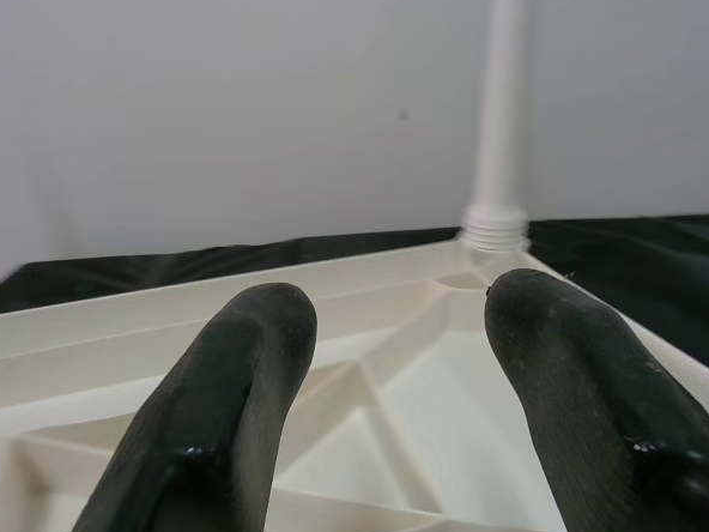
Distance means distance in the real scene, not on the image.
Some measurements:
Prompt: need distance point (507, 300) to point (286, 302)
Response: 4.3 cm.

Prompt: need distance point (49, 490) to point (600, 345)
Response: 23.4 cm.

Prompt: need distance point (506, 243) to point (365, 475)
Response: 19.6 cm.

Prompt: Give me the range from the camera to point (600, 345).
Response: 6.8 cm.

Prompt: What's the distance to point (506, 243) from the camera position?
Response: 34.6 cm.

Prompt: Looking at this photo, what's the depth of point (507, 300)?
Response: 9.5 cm.

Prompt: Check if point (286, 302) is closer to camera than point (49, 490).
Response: Yes.

